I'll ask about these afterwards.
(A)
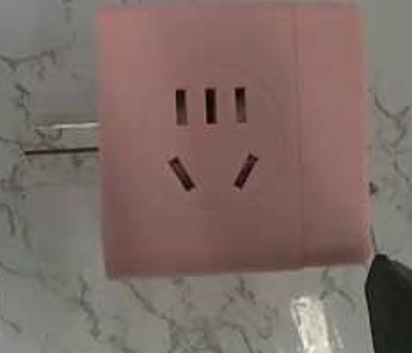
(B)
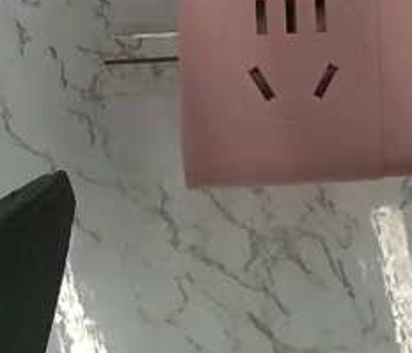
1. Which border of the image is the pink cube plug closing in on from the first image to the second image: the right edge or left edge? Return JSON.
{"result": "right edge"}
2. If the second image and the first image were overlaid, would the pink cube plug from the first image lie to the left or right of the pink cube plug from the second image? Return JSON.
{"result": "left"}
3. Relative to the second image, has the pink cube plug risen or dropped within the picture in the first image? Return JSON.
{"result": "dropped"}
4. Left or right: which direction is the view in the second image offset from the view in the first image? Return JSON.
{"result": "left"}
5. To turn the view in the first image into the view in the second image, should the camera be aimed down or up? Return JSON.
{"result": "down"}
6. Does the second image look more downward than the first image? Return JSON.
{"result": "yes"}
